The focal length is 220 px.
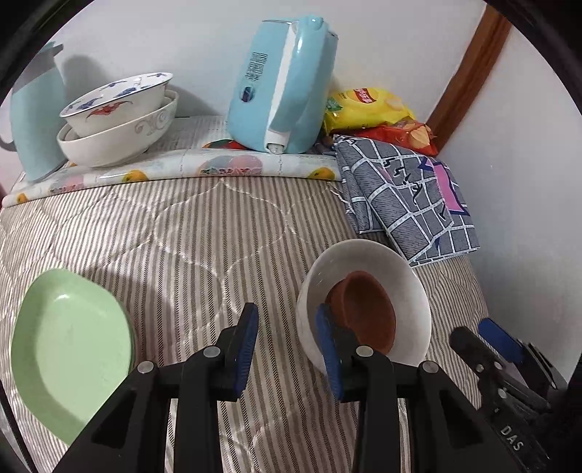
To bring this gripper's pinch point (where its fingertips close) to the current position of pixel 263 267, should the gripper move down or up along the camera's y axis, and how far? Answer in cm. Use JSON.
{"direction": "up", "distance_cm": 2.1}

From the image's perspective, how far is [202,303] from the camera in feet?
0.60

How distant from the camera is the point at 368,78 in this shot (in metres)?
0.34

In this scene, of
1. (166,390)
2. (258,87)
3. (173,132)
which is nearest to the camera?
(166,390)

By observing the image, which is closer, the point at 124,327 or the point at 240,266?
the point at 124,327

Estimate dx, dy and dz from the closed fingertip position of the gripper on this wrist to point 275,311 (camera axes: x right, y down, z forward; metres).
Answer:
(-0.011, 0.017, 0.065)

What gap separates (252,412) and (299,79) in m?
0.30

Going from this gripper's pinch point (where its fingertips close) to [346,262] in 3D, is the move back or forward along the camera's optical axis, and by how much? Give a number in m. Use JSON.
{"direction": "forward", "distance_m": 0.054}

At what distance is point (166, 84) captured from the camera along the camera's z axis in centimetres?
20.2

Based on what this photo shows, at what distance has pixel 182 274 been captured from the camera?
0.19m

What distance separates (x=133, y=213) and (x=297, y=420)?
265 mm

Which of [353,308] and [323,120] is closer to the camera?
[353,308]

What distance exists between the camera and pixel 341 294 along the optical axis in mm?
155

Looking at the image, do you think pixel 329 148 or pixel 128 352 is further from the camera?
pixel 329 148

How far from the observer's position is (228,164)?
0.808 feet

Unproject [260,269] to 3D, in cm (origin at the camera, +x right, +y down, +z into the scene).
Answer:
(-2.6, 1.5, 21.4)

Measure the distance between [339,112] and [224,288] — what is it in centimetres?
31.9

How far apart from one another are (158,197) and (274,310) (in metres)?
0.18

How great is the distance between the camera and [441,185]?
0.30 metres

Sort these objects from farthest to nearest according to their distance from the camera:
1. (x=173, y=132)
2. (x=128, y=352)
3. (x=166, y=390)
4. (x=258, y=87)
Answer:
(x=173, y=132)
(x=258, y=87)
(x=128, y=352)
(x=166, y=390)

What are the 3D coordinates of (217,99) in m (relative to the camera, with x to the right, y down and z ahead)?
(-0.130, -0.285, 0.329)

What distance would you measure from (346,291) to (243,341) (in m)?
0.11

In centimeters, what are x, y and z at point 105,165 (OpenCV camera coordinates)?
(-23.4, -11.3, 19.9)

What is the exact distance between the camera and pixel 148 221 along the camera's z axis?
208 mm

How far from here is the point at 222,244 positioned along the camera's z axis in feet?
0.71

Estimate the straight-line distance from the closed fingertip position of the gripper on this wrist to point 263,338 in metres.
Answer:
0.07

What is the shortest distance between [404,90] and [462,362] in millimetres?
546
